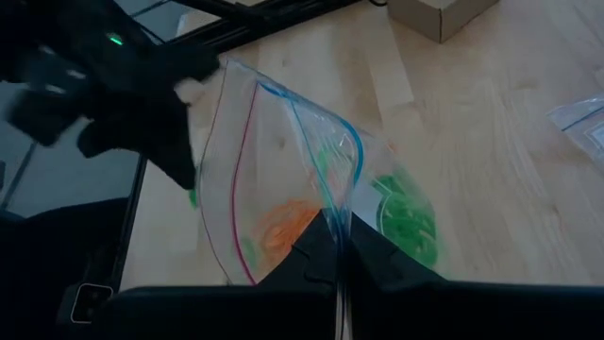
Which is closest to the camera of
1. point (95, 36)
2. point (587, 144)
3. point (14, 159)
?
point (95, 36)

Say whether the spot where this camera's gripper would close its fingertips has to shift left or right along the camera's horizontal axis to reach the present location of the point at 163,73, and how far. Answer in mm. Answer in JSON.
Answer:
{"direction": "left", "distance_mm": 106}

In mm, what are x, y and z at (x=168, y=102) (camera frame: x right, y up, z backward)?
(-115, 59, -258)

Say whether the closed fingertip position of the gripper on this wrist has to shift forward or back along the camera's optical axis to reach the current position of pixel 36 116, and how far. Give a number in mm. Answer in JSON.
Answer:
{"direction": "forward", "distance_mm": 95}

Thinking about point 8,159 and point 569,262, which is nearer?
point 569,262

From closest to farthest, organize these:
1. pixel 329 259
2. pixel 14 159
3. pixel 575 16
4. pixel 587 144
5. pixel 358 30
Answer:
pixel 329 259 < pixel 587 144 < pixel 575 16 < pixel 358 30 < pixel 14 159

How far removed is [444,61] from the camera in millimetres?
384

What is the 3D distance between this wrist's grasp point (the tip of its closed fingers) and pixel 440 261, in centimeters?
22.1

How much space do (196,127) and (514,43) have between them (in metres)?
0.454

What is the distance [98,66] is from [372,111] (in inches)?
11.42

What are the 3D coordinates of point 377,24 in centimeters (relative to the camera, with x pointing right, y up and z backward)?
(11.0, 22.2, -45.7)

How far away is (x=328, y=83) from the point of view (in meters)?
0.437

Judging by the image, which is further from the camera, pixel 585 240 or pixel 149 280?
pixel 149 280

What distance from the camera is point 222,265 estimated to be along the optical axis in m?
0.361

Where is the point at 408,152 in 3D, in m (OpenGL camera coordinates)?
(0.118, 0.022, -0.346)

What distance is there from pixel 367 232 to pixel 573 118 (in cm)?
33.2

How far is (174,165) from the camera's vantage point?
0.280 metres

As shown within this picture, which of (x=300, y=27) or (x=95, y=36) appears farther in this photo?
(x=300, y=27)

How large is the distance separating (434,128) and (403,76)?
3.58 inches

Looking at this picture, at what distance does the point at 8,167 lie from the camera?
7.001 feet

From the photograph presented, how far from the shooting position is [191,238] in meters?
0.399

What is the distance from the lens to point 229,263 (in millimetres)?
359

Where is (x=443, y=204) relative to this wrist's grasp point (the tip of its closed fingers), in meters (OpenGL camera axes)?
(0.130, -0.015, -0.198)

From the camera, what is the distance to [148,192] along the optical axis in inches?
18.37

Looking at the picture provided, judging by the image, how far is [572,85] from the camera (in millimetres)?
315

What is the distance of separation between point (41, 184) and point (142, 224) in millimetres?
2018
